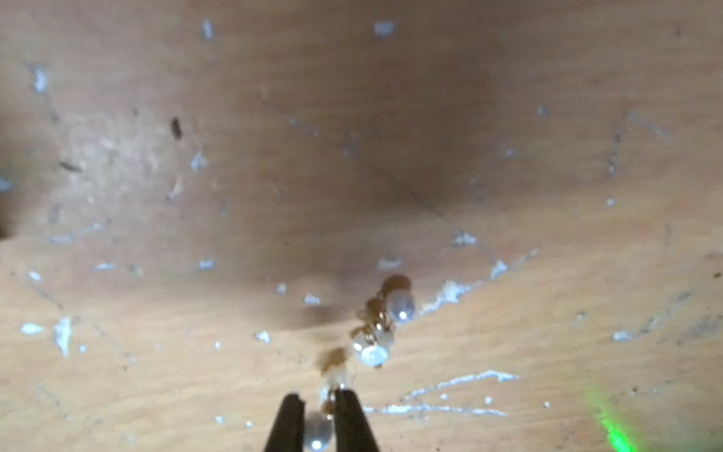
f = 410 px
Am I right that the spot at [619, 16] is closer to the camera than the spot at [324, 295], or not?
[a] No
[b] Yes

b

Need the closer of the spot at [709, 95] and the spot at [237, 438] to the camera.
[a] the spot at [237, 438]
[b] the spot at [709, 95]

b

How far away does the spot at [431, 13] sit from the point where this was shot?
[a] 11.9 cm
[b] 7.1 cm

b

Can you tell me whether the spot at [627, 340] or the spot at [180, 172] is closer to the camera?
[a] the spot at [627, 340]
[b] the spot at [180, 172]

b

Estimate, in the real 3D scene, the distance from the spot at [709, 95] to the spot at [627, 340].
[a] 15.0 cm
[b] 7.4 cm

b

